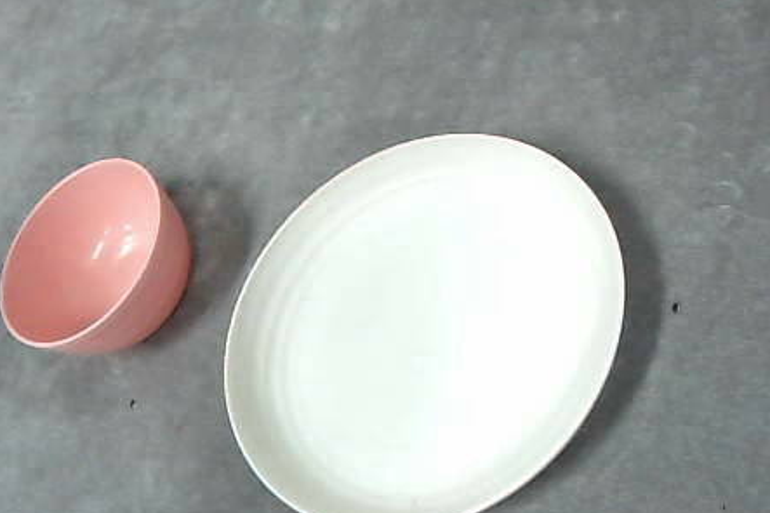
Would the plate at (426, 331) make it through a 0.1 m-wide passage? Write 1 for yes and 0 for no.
0
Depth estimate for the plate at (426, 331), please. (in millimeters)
About 377 mm from the camera.
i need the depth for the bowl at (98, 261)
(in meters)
Close to 0.501 m.
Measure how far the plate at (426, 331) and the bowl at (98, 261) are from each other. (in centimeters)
Close to 24.1 cm.
